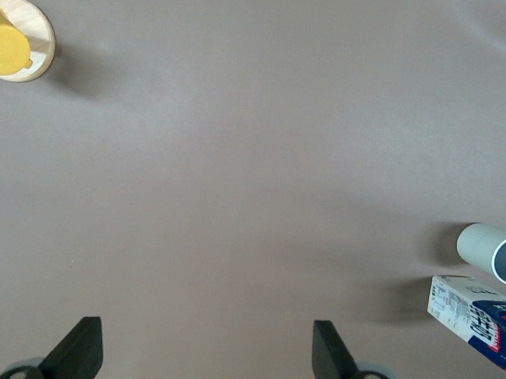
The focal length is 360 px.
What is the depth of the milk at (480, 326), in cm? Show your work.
Real span: about 9.3 cm
Opposite edges: (468, 343), (503, 296)
Span in pixels = sqrt((503 - 468)^2 + (343 - 296)^2) = 59 px
Depth = focal length * real span / span in pixels = 360 * 9.3 / 59 = 56.7 cm
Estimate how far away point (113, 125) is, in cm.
61.1
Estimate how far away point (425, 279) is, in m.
0.650
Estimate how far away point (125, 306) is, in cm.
66.6
